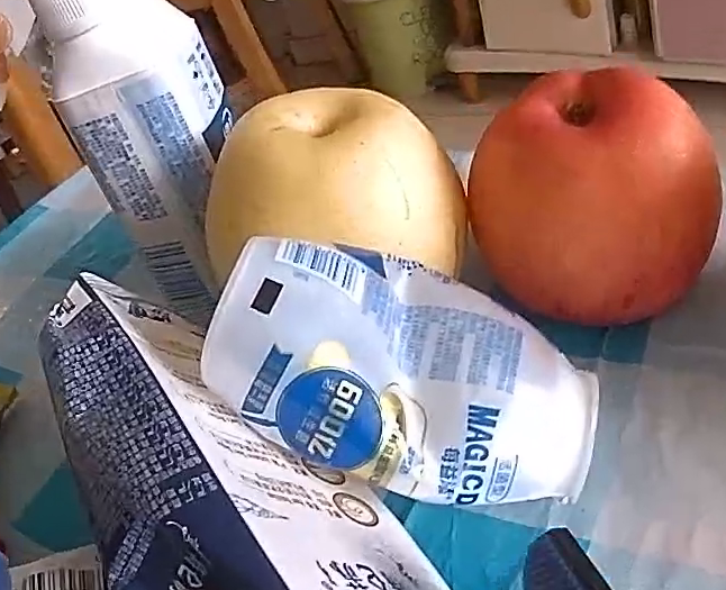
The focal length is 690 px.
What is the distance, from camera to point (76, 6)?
0.609ft

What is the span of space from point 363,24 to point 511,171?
1295 millimetres

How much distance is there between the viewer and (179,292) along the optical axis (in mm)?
253

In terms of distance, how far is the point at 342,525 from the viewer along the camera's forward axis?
0.379 feet

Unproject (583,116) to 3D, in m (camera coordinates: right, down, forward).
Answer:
(0.060, -0.048, 0.175)

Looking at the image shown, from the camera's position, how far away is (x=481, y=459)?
0.14 meters

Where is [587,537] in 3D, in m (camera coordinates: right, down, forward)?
(0.054, 0.055, 0.148)

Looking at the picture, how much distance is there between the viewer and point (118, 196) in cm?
22.5

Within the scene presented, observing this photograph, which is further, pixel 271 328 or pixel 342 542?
pixel 271 328

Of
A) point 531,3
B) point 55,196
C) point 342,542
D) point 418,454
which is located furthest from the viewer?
point 531,3

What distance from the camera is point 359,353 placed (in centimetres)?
13.4

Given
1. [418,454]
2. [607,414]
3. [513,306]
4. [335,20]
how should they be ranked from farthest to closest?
[335,20], [513,306], [607,414], [418,454]

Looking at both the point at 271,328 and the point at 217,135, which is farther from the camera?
the point at 217,135

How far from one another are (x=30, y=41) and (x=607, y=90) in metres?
1.27

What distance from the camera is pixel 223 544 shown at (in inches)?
4.05

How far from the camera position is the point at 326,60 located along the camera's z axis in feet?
5.29

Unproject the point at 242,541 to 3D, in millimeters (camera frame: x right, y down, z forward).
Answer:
(-18, 38, 101)

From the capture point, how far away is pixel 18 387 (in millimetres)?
250

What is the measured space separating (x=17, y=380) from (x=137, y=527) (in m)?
0.17

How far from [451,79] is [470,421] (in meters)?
1.37

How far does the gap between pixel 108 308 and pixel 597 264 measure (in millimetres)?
121

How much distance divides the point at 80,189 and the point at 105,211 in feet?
0.15
